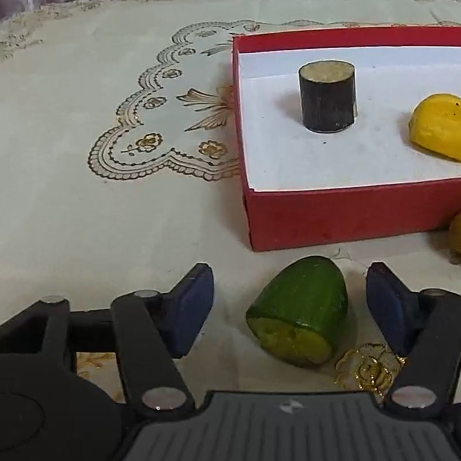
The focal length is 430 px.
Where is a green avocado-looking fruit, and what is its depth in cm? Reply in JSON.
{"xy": [298, 315], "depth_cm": 12.4}
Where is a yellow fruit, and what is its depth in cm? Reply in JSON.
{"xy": [443, 124], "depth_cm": 22.8}
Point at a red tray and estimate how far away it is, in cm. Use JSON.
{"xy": [323, 201], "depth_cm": 16.7}
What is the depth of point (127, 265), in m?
0.178
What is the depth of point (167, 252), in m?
0.185
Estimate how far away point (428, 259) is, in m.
0.178
